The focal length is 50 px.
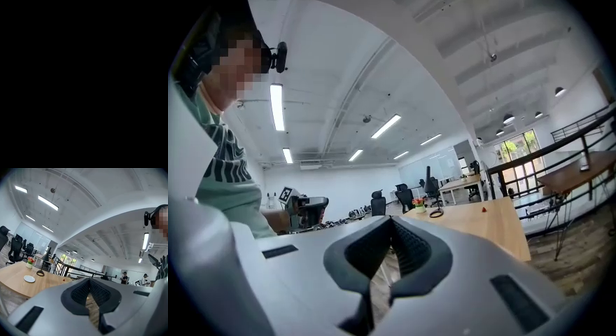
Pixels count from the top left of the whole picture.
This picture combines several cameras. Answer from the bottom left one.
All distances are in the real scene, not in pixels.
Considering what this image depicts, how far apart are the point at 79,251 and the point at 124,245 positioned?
682.8cm

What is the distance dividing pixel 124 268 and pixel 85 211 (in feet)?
21.739

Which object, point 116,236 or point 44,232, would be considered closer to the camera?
point 116,236

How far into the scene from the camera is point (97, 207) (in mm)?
1688

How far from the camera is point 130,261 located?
14.007ft

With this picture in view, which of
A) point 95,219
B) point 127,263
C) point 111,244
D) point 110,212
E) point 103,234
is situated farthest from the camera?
point 127,263

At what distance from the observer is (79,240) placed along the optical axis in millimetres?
5766

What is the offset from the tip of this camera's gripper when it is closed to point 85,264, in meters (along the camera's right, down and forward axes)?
(0.284, 2.038, 8.338)

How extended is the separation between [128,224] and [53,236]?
6646mm

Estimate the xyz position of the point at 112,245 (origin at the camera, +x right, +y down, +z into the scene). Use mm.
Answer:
(2505, -631, 3889)

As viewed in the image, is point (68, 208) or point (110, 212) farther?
point (68, 208)

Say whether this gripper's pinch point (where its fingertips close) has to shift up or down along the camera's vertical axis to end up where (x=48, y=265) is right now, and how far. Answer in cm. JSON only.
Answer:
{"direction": "down", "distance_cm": 83.4}

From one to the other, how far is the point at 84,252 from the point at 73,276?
4315mm

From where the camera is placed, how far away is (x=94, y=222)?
1.164 m

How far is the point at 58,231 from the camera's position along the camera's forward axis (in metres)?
5.398

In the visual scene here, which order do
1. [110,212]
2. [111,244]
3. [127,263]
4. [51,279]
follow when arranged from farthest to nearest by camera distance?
1. [127,263]
2. [111,244]
3. [110,212]
4. [51,279]

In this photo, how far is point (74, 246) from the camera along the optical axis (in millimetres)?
7848

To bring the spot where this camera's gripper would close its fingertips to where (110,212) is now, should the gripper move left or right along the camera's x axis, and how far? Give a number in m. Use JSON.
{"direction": "right", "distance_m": 0.554}

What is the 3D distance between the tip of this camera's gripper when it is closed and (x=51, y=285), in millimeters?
799

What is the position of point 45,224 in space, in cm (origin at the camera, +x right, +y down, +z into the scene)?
(-461.2, -318.5, 470.4)

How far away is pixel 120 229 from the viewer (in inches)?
81.15

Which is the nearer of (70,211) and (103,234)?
(70,211)

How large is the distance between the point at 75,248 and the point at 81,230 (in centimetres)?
695.1

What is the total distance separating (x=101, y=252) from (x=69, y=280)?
19.690ft

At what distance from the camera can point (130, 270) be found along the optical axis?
12.838 feet

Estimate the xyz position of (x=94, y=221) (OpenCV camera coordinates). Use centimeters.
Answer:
(27.1, -84.8, 121.4)

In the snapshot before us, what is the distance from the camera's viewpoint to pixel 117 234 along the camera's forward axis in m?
2.362
